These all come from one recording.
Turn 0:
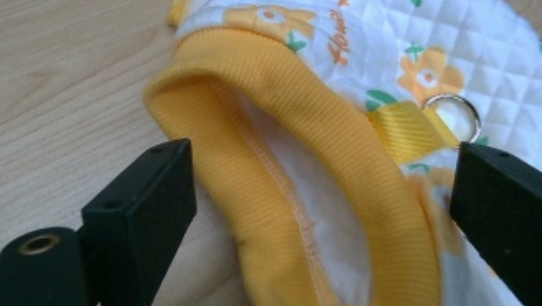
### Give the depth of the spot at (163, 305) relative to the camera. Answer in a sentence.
The z-distance from the camera to the spot at (163, 305) is 12.2 cm.

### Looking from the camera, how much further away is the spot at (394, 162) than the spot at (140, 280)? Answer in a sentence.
From the camera, the spot at (394, 162) is more distant than the spot at (140, 280) by 3.6 cm.

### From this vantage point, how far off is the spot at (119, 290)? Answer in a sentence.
The estimated depth of the spot at (119, 290) from the camera is 6.9 cm.

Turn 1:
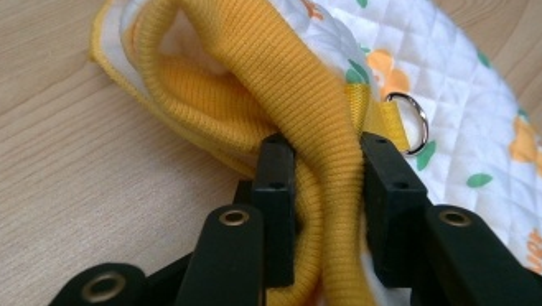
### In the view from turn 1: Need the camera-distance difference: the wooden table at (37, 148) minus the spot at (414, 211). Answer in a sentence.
Taking the spot at (414, 211) as the reference, the wooden table at (37, 148) is farther away by 7.2 cm.

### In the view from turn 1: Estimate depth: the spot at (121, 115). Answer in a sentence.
The depth at the spot at (121, 115) is 15.5 cm.

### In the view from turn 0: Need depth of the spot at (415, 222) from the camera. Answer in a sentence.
The image puts the spot at (415, 222) at a depth of 9.4 cm.

